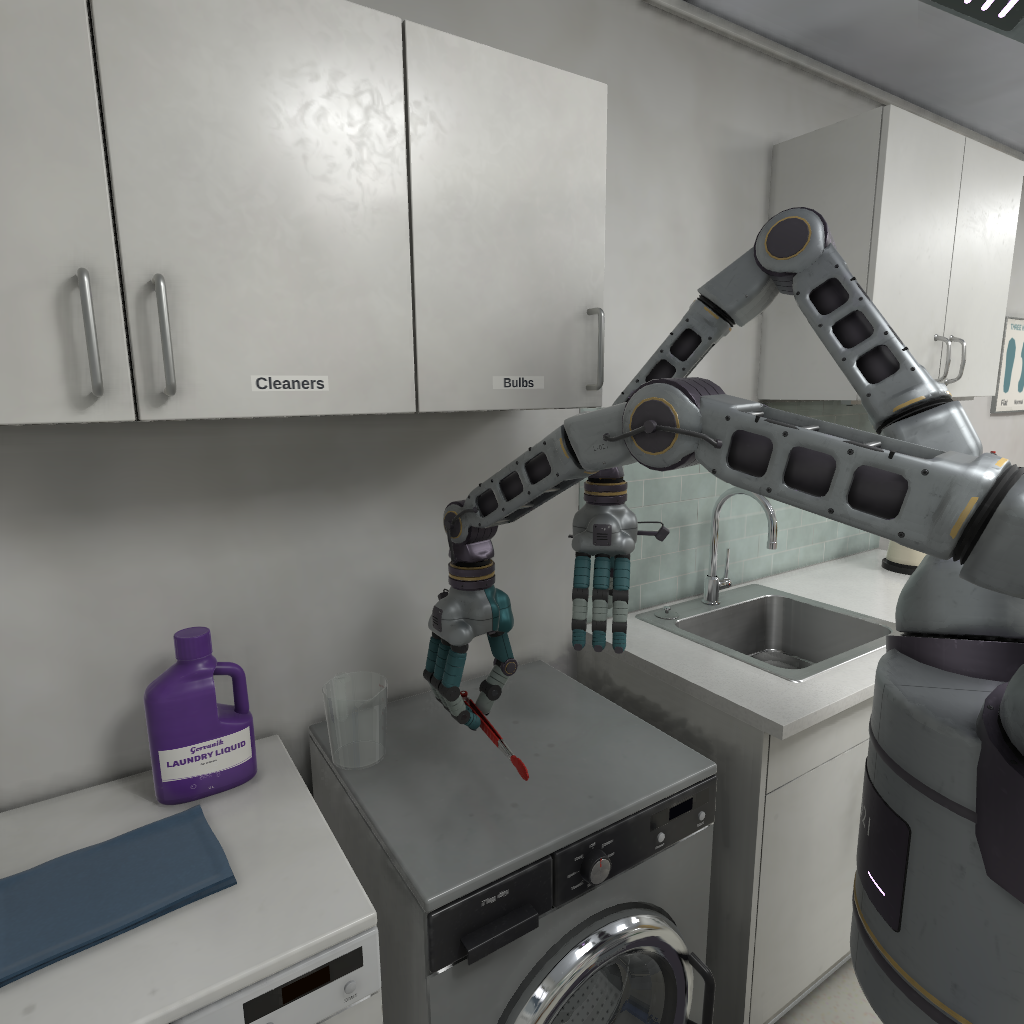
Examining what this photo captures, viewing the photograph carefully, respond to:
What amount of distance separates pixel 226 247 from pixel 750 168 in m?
1.547

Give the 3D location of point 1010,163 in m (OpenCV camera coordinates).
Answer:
(1.513, -1.058, 1.953)

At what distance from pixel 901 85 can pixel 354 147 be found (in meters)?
2.000

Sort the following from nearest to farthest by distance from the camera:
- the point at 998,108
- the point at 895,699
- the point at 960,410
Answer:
the point at 895,699 → the point at 960,410 → the point at 998,108

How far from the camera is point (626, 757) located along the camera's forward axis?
122.1cm

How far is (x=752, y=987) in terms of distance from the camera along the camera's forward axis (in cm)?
137.6

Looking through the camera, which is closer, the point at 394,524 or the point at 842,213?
the point at 394,524

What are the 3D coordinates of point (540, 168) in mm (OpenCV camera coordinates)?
(49, -594, 1112)

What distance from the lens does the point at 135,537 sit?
1127 millimetres

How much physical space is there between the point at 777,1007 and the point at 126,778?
1.471 meters

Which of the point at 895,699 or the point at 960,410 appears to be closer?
the point at 895,699

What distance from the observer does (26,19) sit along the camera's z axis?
0.726 metres

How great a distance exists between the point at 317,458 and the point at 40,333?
54.6 centimetres

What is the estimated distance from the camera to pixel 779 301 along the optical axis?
1.887 meters

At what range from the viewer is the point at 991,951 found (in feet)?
2.144

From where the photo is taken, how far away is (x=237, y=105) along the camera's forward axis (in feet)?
2.792

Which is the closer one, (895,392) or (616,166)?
(895,392)

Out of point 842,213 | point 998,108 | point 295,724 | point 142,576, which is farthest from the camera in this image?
point 998,108

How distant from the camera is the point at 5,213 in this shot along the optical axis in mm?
741

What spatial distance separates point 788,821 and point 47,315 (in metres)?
1.557

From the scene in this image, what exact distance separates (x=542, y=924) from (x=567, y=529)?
0.886 meters

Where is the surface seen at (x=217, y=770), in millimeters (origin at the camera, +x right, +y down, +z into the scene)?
(-508, 446, 1111)

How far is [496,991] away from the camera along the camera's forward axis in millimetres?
981
